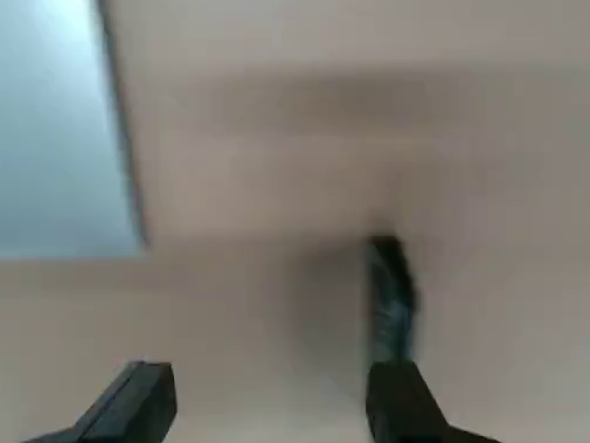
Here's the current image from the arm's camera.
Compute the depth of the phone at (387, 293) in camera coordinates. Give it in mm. approx. 242 millimeters
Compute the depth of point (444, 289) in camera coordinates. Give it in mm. approx. 302 millimeters
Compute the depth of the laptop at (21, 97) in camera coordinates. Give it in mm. approx. 246 millimeters
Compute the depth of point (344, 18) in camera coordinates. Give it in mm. approx. 235 millimeters
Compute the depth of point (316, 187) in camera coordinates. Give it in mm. approx. 273 millimeters
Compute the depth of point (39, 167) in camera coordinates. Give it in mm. approx. 263 millimeters
